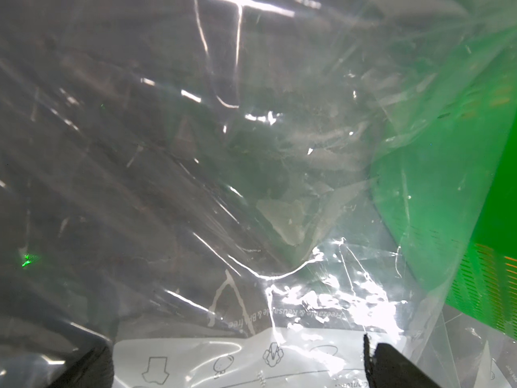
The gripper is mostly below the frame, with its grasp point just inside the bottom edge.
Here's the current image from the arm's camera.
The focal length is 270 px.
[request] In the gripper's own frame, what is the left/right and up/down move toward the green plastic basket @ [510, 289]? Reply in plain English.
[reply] Aligning the claw with the green plastic basket @ [510, 289] in the gripper's frame takes 6.5 inches to the right and 1.1 inches down.
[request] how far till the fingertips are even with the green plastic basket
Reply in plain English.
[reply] Roughly 2.5 inches ahead of the tips.
